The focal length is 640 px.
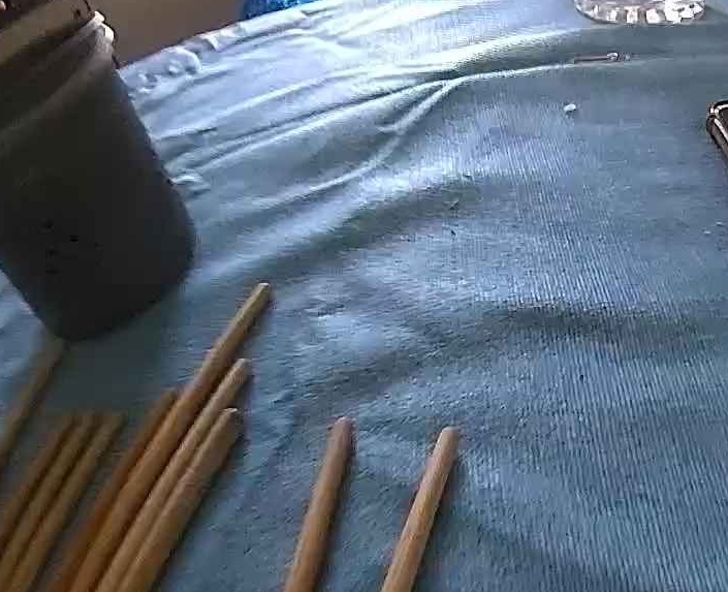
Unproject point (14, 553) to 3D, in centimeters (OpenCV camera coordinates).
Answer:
(-11.3, 7.1, 16.6)

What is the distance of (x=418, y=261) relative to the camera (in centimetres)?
20.7

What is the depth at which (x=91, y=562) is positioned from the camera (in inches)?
6.07

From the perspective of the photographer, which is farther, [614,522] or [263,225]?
[263,225]

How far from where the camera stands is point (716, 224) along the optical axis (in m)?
0.187

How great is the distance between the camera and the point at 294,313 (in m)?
0.206

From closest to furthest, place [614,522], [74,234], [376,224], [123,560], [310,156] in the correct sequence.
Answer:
1. [614,522]
2. [123,560]
3. [74,234]
4. [376,224]
5. [310,156]

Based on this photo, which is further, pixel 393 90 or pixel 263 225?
pixel 393 90

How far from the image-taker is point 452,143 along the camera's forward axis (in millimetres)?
255

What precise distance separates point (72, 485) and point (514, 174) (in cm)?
18.4

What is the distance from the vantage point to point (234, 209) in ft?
0.863

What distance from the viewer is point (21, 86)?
16.9 centimetres

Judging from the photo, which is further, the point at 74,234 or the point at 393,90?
the point at 393,90

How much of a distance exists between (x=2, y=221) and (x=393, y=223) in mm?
138

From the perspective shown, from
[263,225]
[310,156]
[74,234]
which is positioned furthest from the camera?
[310,156]

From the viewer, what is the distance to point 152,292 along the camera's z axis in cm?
23.2

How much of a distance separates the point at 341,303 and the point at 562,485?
9.4 centimetres

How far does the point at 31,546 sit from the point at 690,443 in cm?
19.0

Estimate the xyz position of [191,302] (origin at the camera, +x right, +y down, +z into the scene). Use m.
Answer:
(-0.063, 0.000, 0.227)

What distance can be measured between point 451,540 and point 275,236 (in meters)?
0.141

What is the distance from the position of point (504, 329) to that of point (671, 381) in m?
0.049

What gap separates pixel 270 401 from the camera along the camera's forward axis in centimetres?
18.2

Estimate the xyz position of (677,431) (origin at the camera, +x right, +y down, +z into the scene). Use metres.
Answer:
(0.076, 0.031, 0.139)
